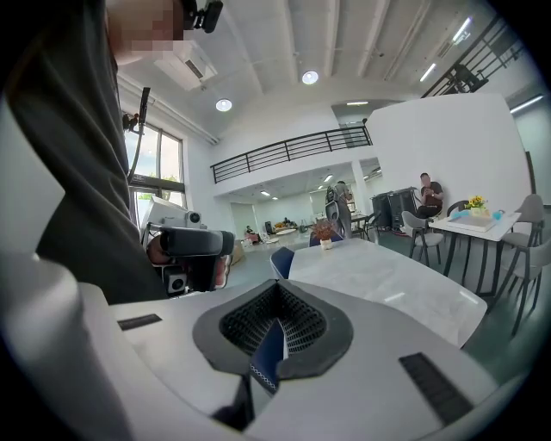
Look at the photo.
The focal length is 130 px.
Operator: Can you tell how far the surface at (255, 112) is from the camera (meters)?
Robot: About 4.25 m.
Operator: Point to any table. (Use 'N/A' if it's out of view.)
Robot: (387, 285)
